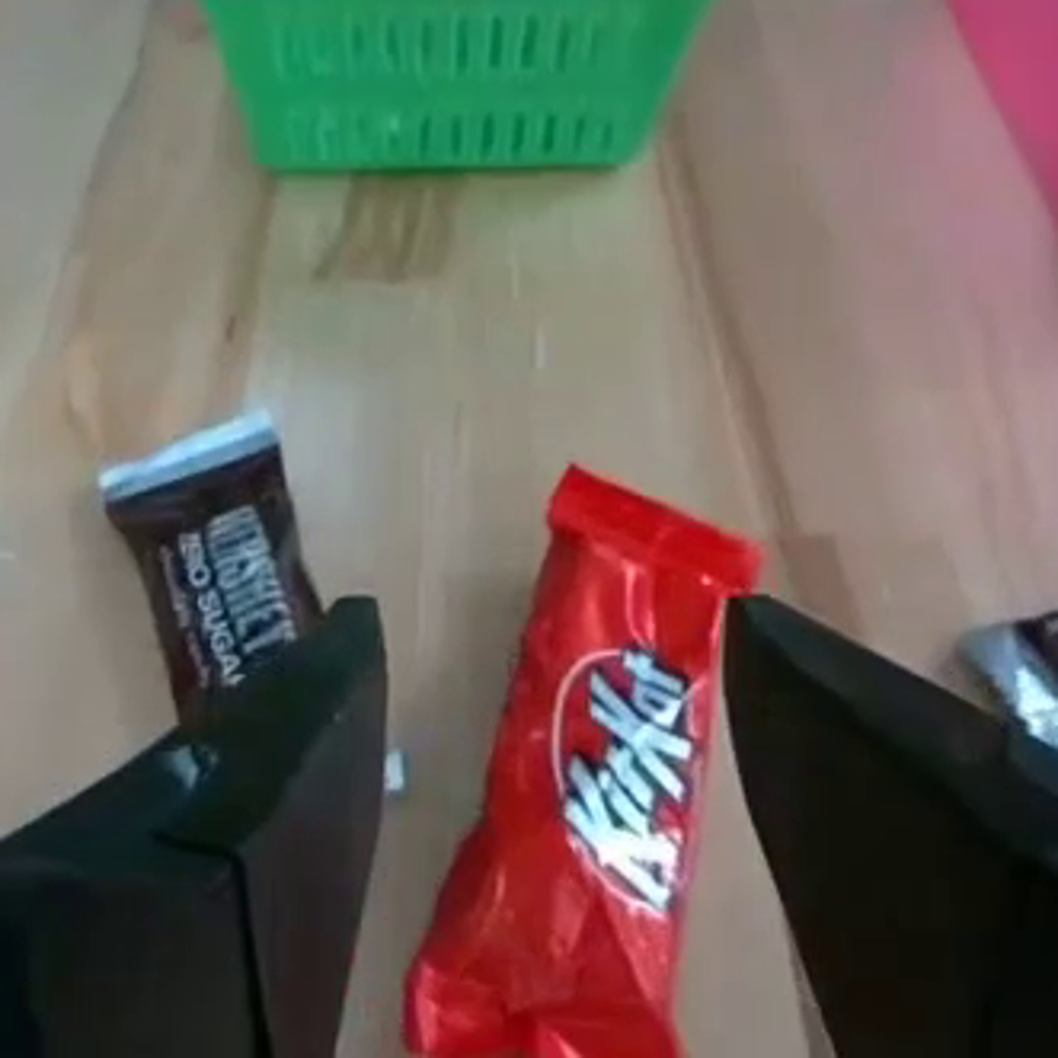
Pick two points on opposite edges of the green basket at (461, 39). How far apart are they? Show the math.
True size ≈ 9.6 cm
Edge pixels: (218, 39), (692, 39)
Apparent size = 692 − 218 = 474 px
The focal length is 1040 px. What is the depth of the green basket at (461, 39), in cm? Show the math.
Distance = focal length × true size / apparent size = 1040 × 9.6 / 474 = 21.1 cm
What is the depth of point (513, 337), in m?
0.216
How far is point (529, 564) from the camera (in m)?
0.182
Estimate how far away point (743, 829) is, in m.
0.156
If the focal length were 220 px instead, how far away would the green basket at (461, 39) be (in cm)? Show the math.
Distance = focal length × true size / apparent size = 220 × 9.6 / 474 = 4.5 cm
